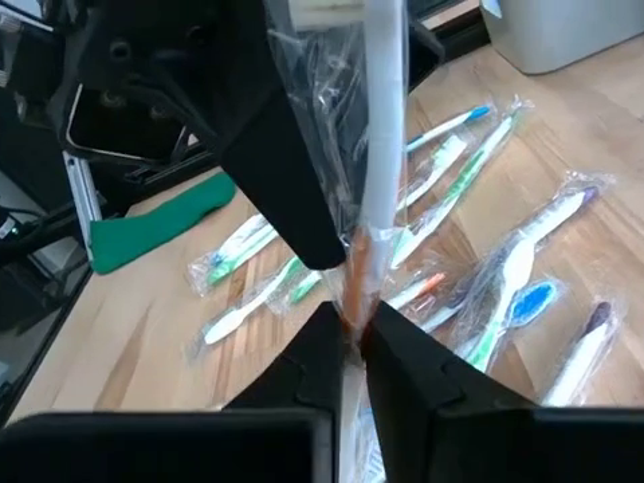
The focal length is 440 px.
### Tell me the distance from the camera to the handle at x=357, y=290. In centimeters, please.
9.5 cm.

### In terms of depth, which comes first from the camera: the surface at x=55, y=235 or the surface at x=130, y=22?
The surface at x=130, y=22.

### Identify the one closer to the camera: the surface at x=129, y=381 or the surface at x=240, y=91.
The surface at x=240, y=91.

### I'm trying to figure out if the surface at x=124, y=242 or the surface at x=554, y=350 is closer to the camera. Which?
The surface at x=554, y=350.

### I want to know how far the handle at x=357, y=290 is from the surface at x=55, y=235. In centimeters, please.
70.4 cm.

